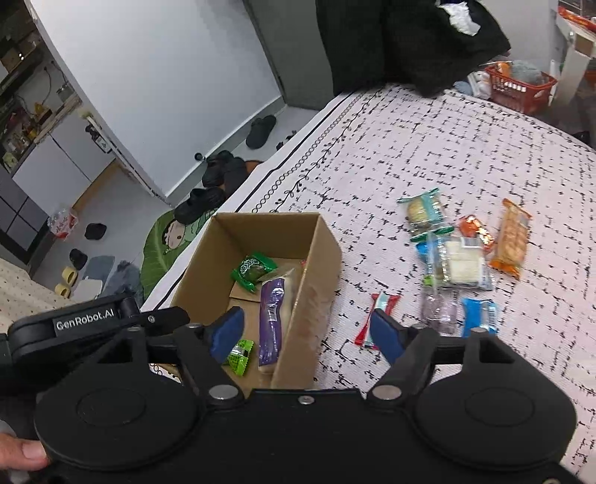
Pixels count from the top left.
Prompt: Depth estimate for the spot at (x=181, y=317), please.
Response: The spot at (x=181, y=317) appears at a camera distance of 16.6 cm.

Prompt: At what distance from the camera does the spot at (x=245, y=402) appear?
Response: Relative to the camera, the spot at (x=245, y=402) sits at a depth of 5.5 cm.

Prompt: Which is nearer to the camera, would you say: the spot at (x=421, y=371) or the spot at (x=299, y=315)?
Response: Of the spot at (x=421, y=371) and the spot at (x=299, y=315), the shallower in depth is the spot at (x=421, y=371).

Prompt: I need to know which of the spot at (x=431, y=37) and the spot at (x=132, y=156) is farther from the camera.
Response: Of the spot at (x=431, y=37) and the spot at (x=132, y=156), the camera is farther from the spot at (x=132, y=156).

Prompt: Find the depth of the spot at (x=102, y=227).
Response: Looking through the camera, the spot at (x=102, y=227) is about 144.2 cm away.

